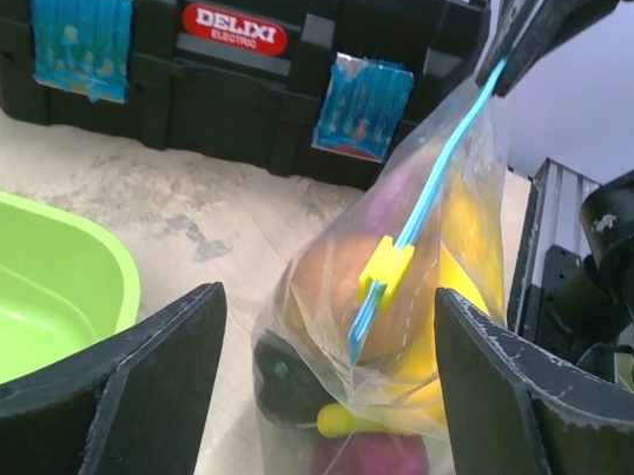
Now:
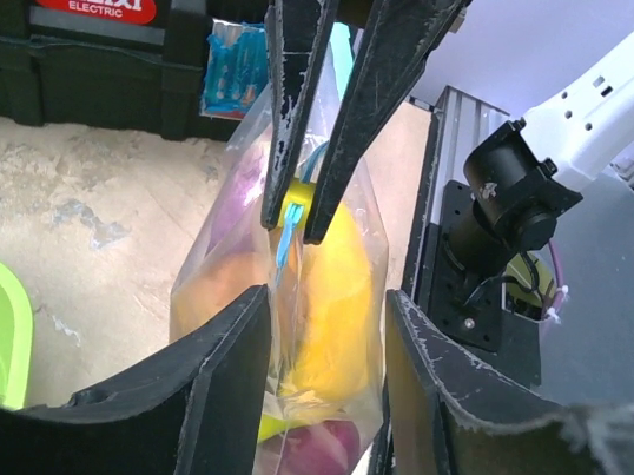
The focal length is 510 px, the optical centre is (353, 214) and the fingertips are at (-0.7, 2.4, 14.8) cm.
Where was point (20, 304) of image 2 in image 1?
[131, 292]
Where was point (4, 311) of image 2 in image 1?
[114, 300]
